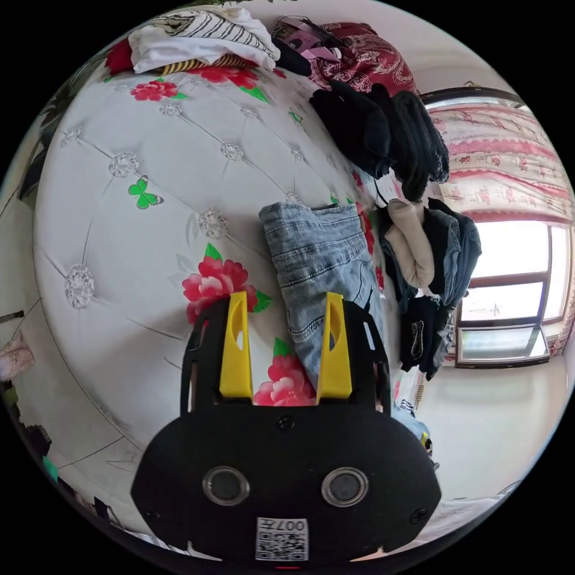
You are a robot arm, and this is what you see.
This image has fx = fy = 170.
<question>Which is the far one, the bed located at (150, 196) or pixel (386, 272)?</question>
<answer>pixel (386, 272)</answer>
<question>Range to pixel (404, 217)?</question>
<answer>42.9cm</answer>
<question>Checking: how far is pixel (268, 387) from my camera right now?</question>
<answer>21.7cm</answer>
